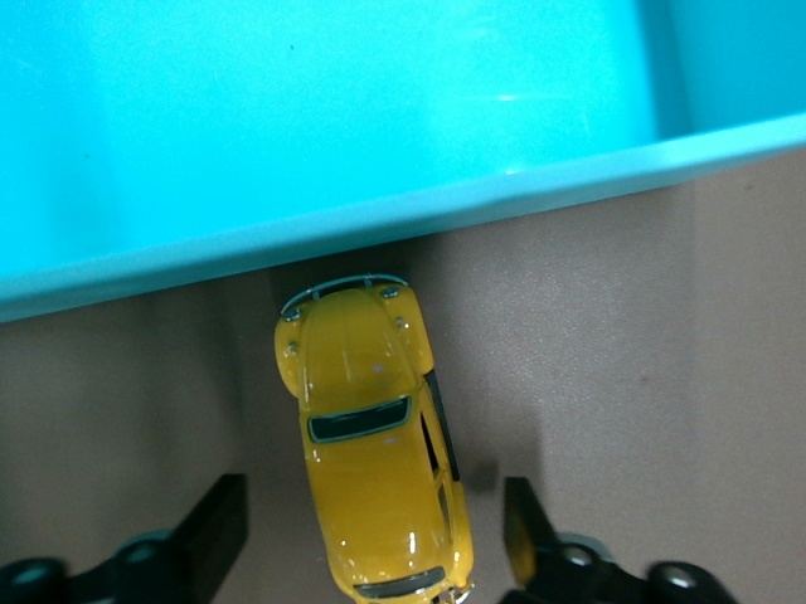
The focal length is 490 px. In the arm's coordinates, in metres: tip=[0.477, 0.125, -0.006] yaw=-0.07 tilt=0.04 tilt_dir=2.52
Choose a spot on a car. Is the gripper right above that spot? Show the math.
Car: pixel (372, 439)
Going straight down, the gripper lands at: (376, 491)
Offset right in the image ≈ 0.002 m
Offset up in the image ≈ 0.028 m
Image right, in the arm's axes = (cos(yaw), sin(yaw)) = (cos(-0.07), sin(-0.07)) = (0.998, -0.070)
Image up, in the arm's axes = (-sin(yaw), cos(yaw)) = (0.070, 0.998)
Move = offset right · image right + offset up · image up = 0.002 · (0.998, -0.070) + 0.028 · (0.070, 0.998) = (0.004, 0.028) m
Goal = tip + move = (0.477, 0.125) + (0.004, 0.028) = (0.481, 0.153) m
Length of the move = √(0.004² + 0.028²) = 0.028 m
Lined up (within 0.02 m)? 0.028 ≥ 0.02, so no
